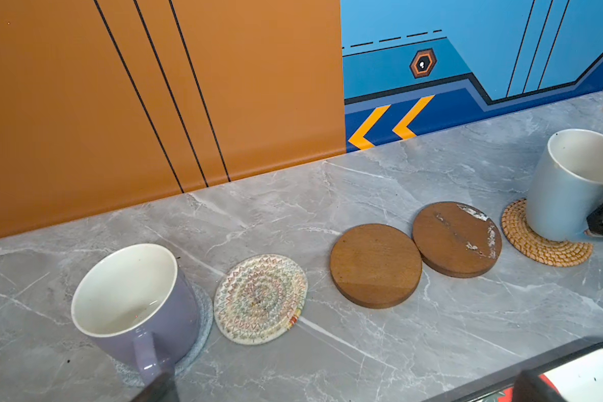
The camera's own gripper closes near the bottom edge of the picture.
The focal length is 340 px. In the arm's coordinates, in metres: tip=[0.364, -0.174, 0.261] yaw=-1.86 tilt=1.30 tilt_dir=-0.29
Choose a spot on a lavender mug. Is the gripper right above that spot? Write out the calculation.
Lavender mug: at (135, 305)
Going straight down, the gripper lands: below the picture
Error right in the picture ~ -0.218 m
Error up in the picture ~ 0.161 m
Picture right, in the arm's axes = (cos(yaw), sin(yaw)) = (cos(-1.86), sin(-1.86)) = (-0.285, -0.958)
Picture up, in the arm's axes = (-sin(yaw), cos(yaw)) = (0.958, -0.285)
Move = error right * picture right + error up * picture up = -0.218 * (-0.285, -0.958) + 0.161 * (0.958, -0.285) = (0.216, 0.163) m
Target = tip + move = (0.364, -0.174) + (0.216, 0.163) = (0.580, -0.011) m
Distance to move = sqrt(0.216**2 + 0.163**2) = 0.271 m
Lined up (within 0.02 m)? 0.271 >= 0.02, so no
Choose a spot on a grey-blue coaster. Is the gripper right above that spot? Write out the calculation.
Grey-blue coaster: at (207, 319)
Going straight down, the gripper lands: below the picture
Error right in the picture ~ -0.149 m
Error up in the picture ~ 0.158 m
Picture right, in the arm's axes = (cos(yaw), sin(yaw)) = (cos(-1.86), sin(-1.86)) = (-0.285, -0.958)
Picture up, in the arm's axes = (-sin(yaw), cos(yaw)) = (0.958, -0.285)
Move = error right * picture right + error up * picture up = -0.149 * (-0.285, -0.958) + 0.158 * (0.958, -0.285) = (0.194, 0.098) m
Target = tip + move = (0.364, -0.174) + (0.194, 0.098) = (0.558, -0.076) m
Distance to move = sqrt(0.194**2 + 0.098**2) = 0.217 m
Lined up (within 0.02 m)? 0.217 >= 0.02, so no
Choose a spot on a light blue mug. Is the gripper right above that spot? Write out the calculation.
Light blue mug: at (573, 183)
Going straight down, the gripper lands: below the picture
Error right in the picture ~ 0.228 m
Error up in the picture ~ 0.223 m
Picture right, in the arm's axes = (cos(yaw), sin(yaw)) = (cos(-1.86), sin(-1.86)) = (-0.285, -0.958)
Picture up, in the arm's axes = (-sin(yaw), cos(yaw)) = (0.958, -0.285)
Move = error right * picture right + error up * picture up = 0.228 * (-0.285, -0.958) + 0.223 * (0.958, -0.285) = (0.149, -0.282) m
Target = tip + move = (0.364, -0.174) + (0.149, -0.282) = (0.513, -0.456) m
Distance to move = sqrt(0.149**2 + (-0.282)**2) = 0.319 m
Lined up (within 0.02 m)? 0.319 >= 0.02, so no
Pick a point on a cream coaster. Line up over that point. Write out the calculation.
Cream coaster: at (260, 298)
Going straight down, the gripper lands: below the picture
Error right in the picture ~ -0.096 m
Error up in the picture ~ 0.180 m
Picture right, in the arm's axes = (cos(yaw), sin(yaw)) = (cos(-1.86), sin(-1.86)) = (-0.285, -0.958)
Picture up, in the arm's axes = (-sin(yaw), cos(yaw)) = (0.958, -0.285)
Move = error right * picture right + error up * picture up = -0.096 * (-0.285, -0.958) + 0.180 * (0.958, -0.285) = (0.200, 0.041) m
Target = tip + move = (0.364, -0.174) + (0.200, 0.041) = (0.564, -0.133) m
Distance to move = sqrt(0.200**2 + 0.041**2) = 0.204 m
Already lined up (within 0.02 m)? 0.204 >= 0.02, so no
